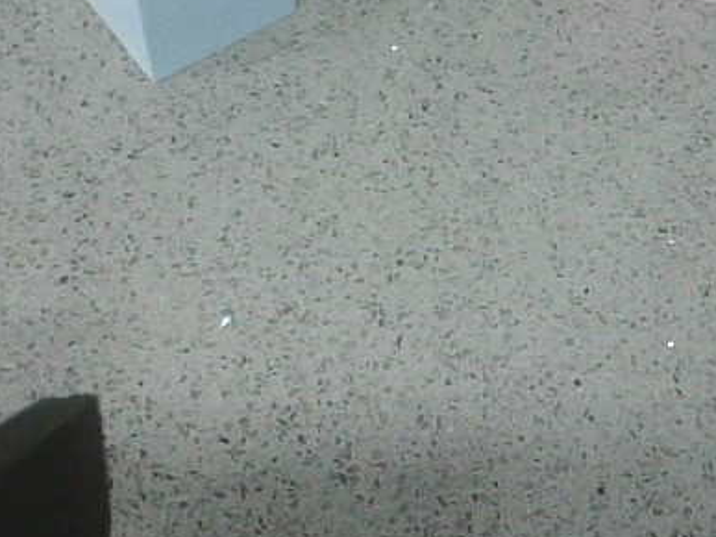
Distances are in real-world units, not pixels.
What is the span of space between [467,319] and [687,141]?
0.112 m

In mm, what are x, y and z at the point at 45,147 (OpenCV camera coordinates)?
(-102, -40, 308)

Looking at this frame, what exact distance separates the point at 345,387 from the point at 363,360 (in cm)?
1.0

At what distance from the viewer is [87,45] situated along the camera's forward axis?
1.073 feet

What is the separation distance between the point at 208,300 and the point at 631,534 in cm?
14.5

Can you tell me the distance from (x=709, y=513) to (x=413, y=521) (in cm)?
8.8

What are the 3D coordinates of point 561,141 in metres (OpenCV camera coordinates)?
(0.073, -0.046, 0.320)

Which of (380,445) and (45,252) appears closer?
(380,445)

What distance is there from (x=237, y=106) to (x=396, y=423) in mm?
124

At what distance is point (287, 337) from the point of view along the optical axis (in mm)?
283

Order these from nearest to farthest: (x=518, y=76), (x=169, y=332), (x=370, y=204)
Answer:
(x=169, y=332) < (x=370, y=204) < (x=518, y=76)

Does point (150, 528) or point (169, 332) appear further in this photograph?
point (169, 332)

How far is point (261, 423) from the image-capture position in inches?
10.67

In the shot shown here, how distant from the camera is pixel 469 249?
0.982ft

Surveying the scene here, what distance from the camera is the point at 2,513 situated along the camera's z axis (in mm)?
79

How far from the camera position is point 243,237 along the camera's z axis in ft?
0.974

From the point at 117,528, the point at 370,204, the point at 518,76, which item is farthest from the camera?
the point at 518,76

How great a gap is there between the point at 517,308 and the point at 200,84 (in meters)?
0.135

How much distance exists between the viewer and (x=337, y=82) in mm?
326

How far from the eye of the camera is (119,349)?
0.279 m

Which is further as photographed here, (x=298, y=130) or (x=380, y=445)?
(x=298, y=130)

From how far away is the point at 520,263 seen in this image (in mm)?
298

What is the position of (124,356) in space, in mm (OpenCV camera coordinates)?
(-68, 26, 278)
